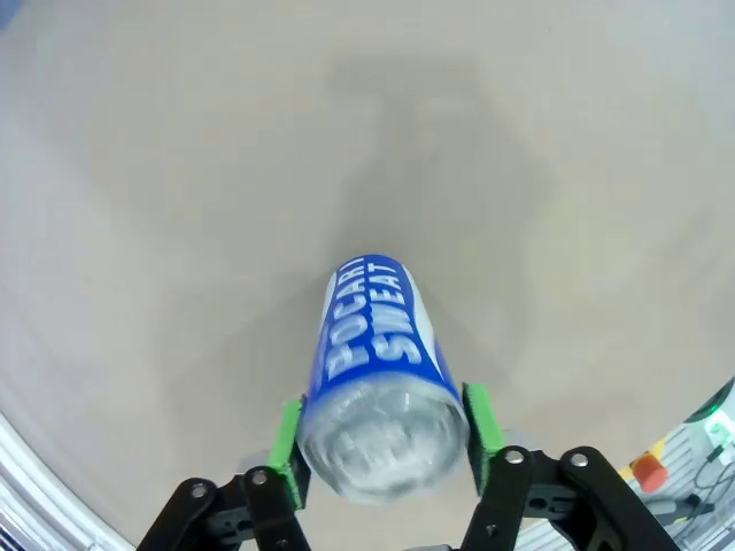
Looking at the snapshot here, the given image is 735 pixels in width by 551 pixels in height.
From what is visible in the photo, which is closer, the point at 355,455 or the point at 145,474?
the point at 355,455

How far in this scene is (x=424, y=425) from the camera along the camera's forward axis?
0.360 feet

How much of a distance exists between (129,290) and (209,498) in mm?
196

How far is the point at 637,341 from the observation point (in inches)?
10.30

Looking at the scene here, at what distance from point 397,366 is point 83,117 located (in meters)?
0.25

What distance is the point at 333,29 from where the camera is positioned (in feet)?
0.63

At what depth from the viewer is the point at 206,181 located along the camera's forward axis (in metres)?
0.22

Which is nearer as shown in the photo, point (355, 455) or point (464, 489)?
point (355, 455)

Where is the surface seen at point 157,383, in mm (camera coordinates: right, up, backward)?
(-154, -61, -261)

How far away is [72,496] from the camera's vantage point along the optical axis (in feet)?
0.99

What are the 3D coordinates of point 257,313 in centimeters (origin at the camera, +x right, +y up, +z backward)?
(-7.2, -1.0, -24.6)

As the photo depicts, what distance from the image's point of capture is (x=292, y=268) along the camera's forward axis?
9.35 inches

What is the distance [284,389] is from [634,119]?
28.8 cm

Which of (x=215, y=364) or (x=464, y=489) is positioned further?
(x=464, y=489)

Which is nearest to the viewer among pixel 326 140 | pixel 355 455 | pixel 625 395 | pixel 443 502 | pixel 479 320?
pixel 355 455

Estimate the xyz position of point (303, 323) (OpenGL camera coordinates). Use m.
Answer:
(-0.044, -0.016, -0.249)

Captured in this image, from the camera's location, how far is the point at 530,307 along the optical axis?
0.25 meters

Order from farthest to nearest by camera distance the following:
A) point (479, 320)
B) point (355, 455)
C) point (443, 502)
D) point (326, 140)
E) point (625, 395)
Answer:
point (443, 502)
point (625, 395)
point (479, 320)
point (326, 140)
point (355, 455)

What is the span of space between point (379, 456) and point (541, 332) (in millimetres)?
182

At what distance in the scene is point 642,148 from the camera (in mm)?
217

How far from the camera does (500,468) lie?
0.313 ft

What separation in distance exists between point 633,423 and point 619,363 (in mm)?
68

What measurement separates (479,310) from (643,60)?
0.20 metres
